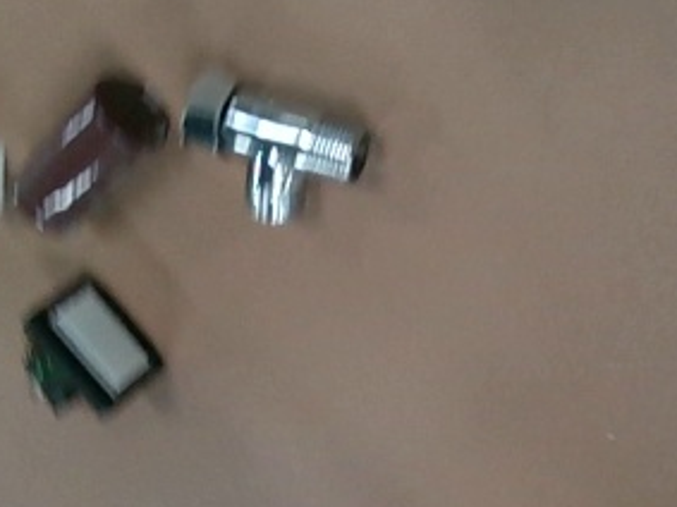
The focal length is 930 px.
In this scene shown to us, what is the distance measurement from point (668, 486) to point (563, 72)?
0.475 ft

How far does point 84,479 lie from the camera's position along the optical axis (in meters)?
0.444

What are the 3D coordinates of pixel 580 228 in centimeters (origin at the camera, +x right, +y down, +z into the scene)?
(7.4, -0.7, 28.4)

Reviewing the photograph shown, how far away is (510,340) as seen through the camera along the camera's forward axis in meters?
0.310

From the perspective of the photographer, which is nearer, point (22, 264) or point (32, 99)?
point (32, 99)

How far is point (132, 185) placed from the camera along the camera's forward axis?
0.355m

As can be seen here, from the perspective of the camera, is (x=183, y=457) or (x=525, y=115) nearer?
(x=525, y=115)

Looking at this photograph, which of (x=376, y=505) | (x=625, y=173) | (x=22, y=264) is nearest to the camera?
(x=625, y=173)

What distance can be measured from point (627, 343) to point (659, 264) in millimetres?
29

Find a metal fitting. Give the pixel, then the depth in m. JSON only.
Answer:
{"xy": [273, 149], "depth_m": 0.297}

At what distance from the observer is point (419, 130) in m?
0.295

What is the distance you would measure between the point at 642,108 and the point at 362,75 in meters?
0.086

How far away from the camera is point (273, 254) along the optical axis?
1.112 feet

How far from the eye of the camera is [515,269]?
29.9 centimetres

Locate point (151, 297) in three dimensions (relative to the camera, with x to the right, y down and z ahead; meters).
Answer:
(-0.074, 0.018, 0.374)

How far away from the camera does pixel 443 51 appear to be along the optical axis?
0.922 ft

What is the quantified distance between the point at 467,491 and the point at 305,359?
0.080 metres

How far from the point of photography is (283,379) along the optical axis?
362mm
